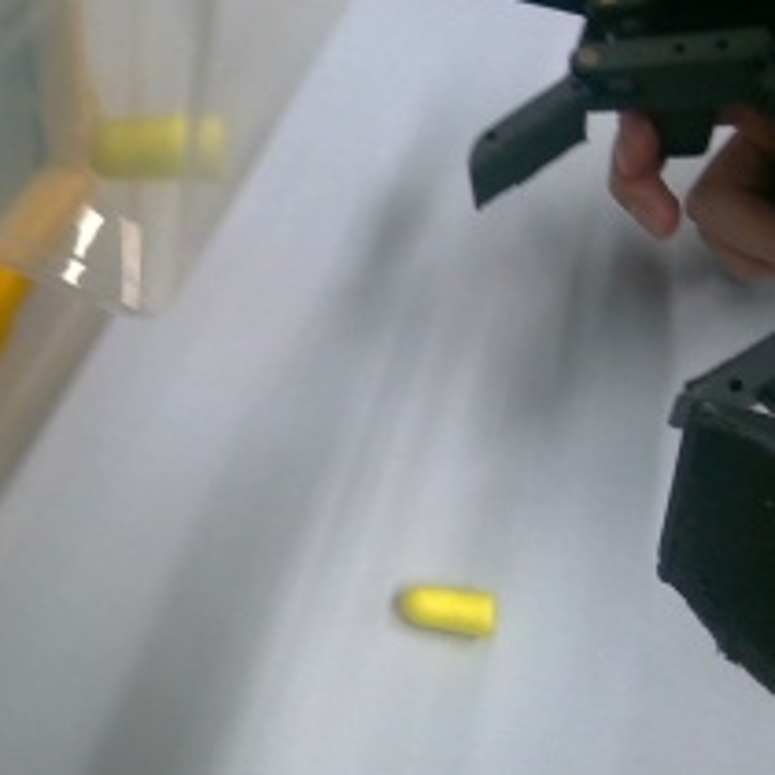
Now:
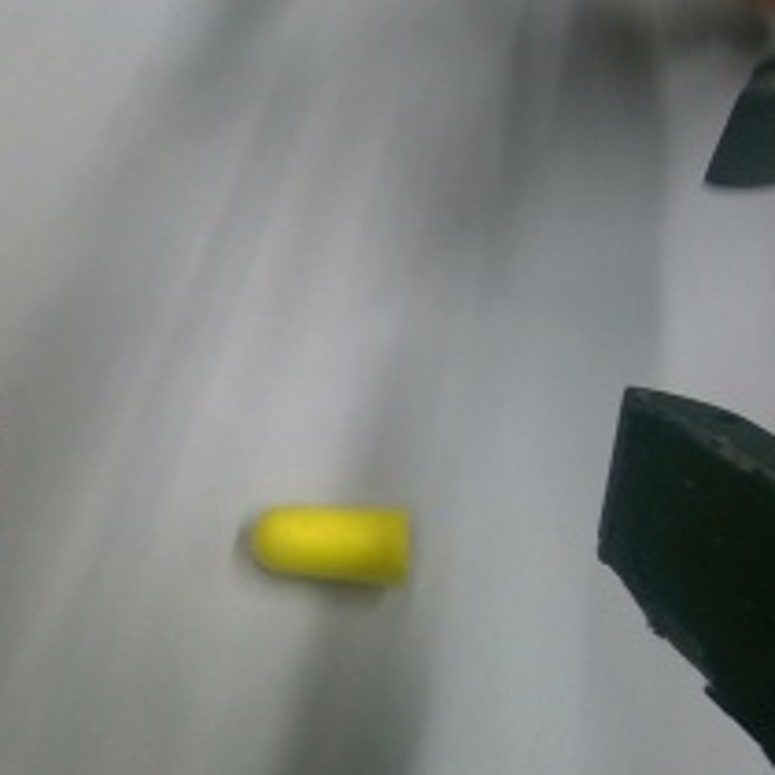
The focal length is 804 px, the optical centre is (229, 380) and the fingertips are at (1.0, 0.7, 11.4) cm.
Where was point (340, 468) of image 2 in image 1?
[453, 562]
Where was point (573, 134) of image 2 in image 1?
[610, 346]
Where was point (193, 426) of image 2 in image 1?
[363, 531]
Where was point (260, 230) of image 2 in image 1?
[400, 405]
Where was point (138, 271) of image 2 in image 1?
[325, 429]
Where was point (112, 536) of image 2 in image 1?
[317, 597]
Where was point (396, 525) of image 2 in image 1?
[487, 599]
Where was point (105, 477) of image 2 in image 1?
[311, 561]
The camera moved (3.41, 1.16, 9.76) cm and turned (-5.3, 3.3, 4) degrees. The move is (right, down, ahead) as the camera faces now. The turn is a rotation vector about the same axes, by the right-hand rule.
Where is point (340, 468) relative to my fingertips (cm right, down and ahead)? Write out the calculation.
Match in image 1: (453, 562)
Lens distortion: small
With the camera's turn undone = (453, 562) rotated by (5.3, -3.3, -4) degrees = (410, 469)
Parallax in x = 410 − 340 = 70 px
Pixels from centre = 410 − 229 = 181 px
Depth = (focal length × move right − pixels from centre × move ahead) ÷ parallax = (804 × 3.41 − 181 × 9.76) ÷ 70 = (2741.64 − 1766.56) ÷ 70 = 975.08 ÷ 70 = 13.9 cm
Right of the camera = (x − centre x) × depth ÷ focal length = (340 − 229) × 13.9 ÷ 804 = 1.9 cm
Down from the camera = (y − centre y) × depth ÷ focal length = (468 − 380) × 13.9 ÷ 804 = 1.5 cm
From the fingertips = (right, down, depth) − fingertips = (1.9, 1.5, 13.9) − (1.0, 0.7, 11.4) = (0.9, 0.8, 2.5) cm
Between the fingers? no
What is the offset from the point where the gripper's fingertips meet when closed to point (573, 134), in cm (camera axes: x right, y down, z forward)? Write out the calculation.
Match in image 1: (610, 346)
Lens distortion: small
With the camera's turn undone = (610, 346) rotated by (5.3, -3.3, -4) degrees = (552, 248)
Parallax in y = 248 − 134 = 114 px
Pixels from centre = 248 − 380 = -132 px
Depth = (focal length × move down − pixels from centre × move ahead) ÷ parallax = (804 × 1.16 − (-132) × 9.76) ÷ 114 = (932.64 − (-1288.32)) ÷ 114 = 2220.96 ÷ 114 = 19.5 cm
Right of the camera = (x − centre x) × depth ÷ focal length = (573 − 229) × 19.5 ÷ 804 = 8.3 cm
Down from the camera = (y − centre y) × depth ÷ focal length = (134 − 380) × 19.5 ÷ 804 = -6.0 cm
From the fingertips = (right, down, depth) − fingertips = (8.3, -6.0, 19.5) − (1.0, 0.7, 11.4) = (7.3, -6.7, 8.1) cm
Between the fingers? no
